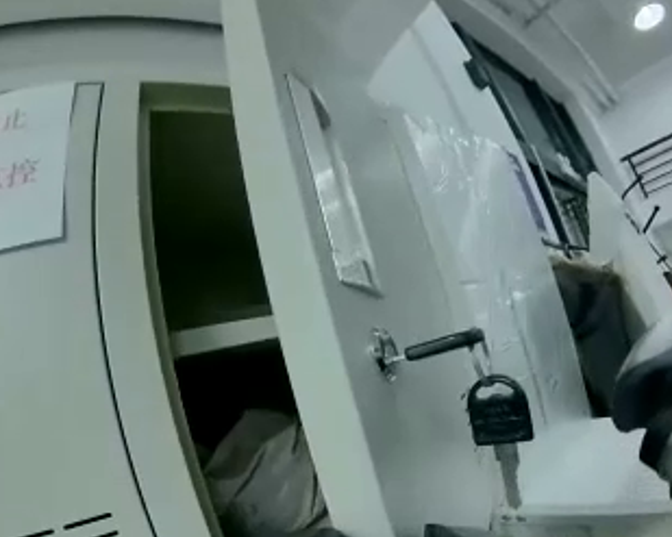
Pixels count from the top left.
**Question:** Where in the image can you see a door?
**Answer:** column 312, row 296

**Question:** Find the real distance, not the image one, between the spot at column 146, row 518 and the spot at column 401, row 81. Answer in mm. No need to be exact.
**Answer:** About 1713 mm.

**Question:** If you measured straight from the spot at column 651, row 283 to the spot at column 546, row 105 with a ruler, what would you get (mm)? No need to be exact.
**Answer:** About 4880 mm.

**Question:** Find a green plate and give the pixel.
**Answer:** No green plate in this image.

